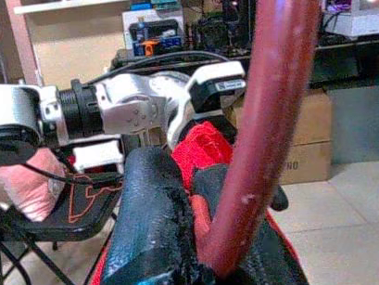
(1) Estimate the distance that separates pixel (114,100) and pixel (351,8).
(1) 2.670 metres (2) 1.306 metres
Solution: 2
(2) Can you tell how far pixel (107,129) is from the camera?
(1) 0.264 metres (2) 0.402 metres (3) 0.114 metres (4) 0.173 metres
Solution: 2
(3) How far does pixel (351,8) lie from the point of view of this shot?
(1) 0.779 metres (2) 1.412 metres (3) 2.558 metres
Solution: 2
